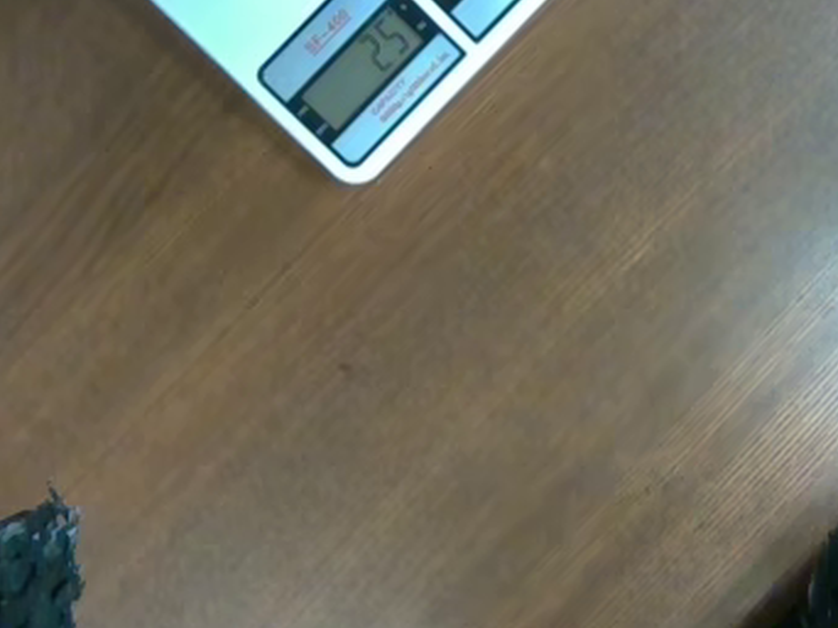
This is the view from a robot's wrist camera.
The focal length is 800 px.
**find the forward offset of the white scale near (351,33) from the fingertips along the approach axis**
Estimated 26.6cm.

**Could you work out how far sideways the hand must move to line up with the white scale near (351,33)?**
Maybe 4.4cm left.

